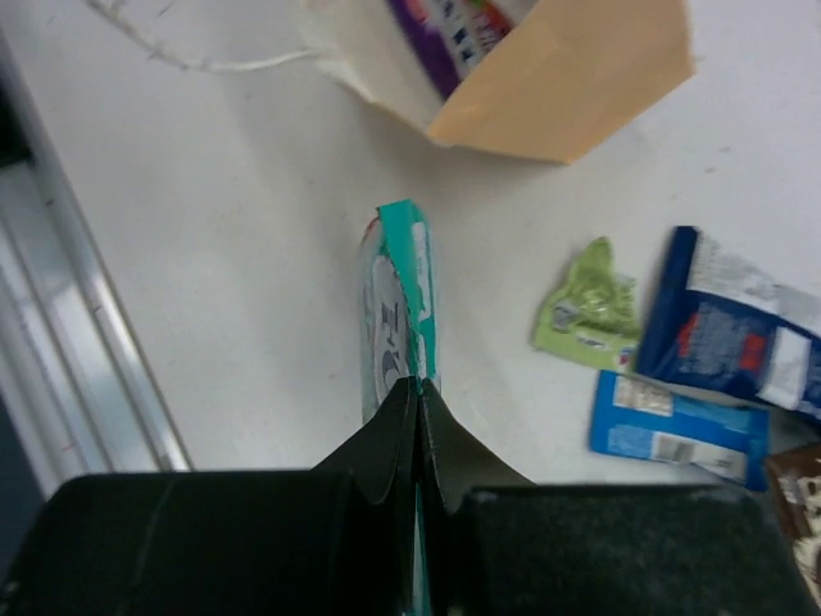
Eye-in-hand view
Tell me how wide the tiny green wrapper at pixel (590, 308) is.
Roughly 68 mm
Farther one, the purple packet at pixel (456, 32) or the blue-white packet at pixel (674, 425)?
The blue-white packet
What size is the tiny green wrapper at pixel (590, 308) along its longest edge?
Roughly 99 mm
distance from the dark-blue chip bag at pixel (738, 320) to the purple packet at pixel (456, 32)?
Roughly 290 mm
